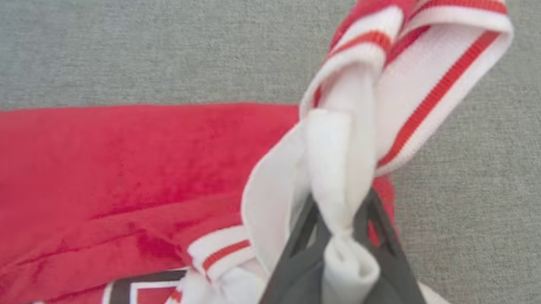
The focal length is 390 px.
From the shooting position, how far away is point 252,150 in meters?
0.18

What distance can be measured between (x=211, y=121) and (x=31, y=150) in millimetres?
72

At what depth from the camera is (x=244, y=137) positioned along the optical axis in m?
0.18

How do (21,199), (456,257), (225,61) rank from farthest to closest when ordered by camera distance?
(225,61)
(21,199)
(456,257)

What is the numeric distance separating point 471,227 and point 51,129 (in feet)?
0.61

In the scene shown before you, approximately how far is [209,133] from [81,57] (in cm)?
7.4

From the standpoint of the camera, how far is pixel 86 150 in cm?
18.3

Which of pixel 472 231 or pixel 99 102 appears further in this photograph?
pixel 99 102

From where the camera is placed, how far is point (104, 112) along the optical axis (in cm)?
19.2

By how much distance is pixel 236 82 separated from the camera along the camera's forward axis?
0.20 m

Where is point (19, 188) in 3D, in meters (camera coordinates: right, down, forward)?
(-0.099, 0.015, 0.178)

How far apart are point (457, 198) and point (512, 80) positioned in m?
0.08

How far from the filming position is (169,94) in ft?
0.64

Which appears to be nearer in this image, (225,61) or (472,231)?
(472,231)

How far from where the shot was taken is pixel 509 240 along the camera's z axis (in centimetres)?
15.4

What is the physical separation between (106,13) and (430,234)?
19.2 centimetres

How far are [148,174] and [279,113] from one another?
2.43 inches

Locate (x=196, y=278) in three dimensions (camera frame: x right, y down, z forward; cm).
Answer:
(-2.6, 4.6, 14.7)

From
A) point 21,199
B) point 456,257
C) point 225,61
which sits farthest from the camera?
point 225,61

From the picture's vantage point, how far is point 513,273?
14.8 cm

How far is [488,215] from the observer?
159 mm

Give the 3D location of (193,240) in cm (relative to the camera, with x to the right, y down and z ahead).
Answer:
(-2.8, 3.4, 15.4)
